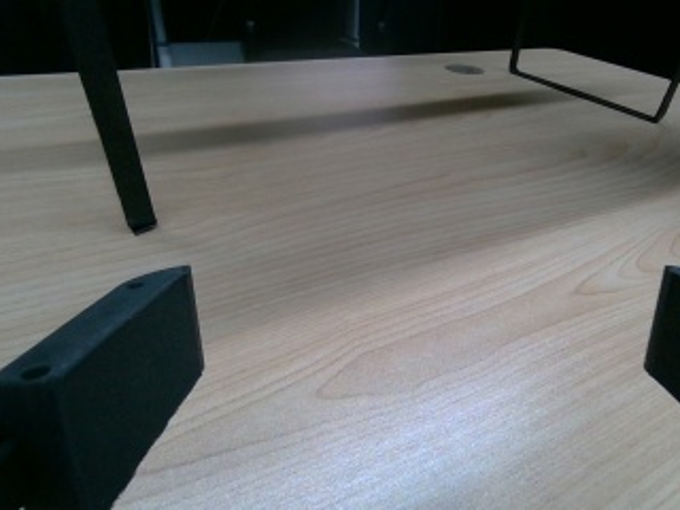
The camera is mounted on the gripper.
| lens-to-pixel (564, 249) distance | 7.7 inches. |
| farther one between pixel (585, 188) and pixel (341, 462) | Pixel (585, 188). |
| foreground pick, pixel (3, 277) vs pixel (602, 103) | Pixel (3, 277). |
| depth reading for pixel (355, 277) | 6.9 inches. |
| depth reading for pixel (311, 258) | 7.3 inches. |
